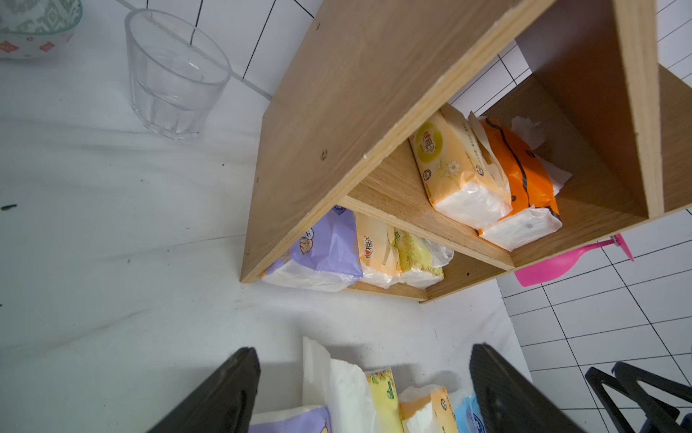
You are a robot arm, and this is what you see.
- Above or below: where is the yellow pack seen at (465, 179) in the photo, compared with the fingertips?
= above
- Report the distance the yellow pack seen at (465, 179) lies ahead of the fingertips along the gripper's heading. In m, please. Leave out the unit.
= 0.153
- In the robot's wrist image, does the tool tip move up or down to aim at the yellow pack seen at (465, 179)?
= up
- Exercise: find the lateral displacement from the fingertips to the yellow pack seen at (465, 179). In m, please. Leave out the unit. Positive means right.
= 0.101
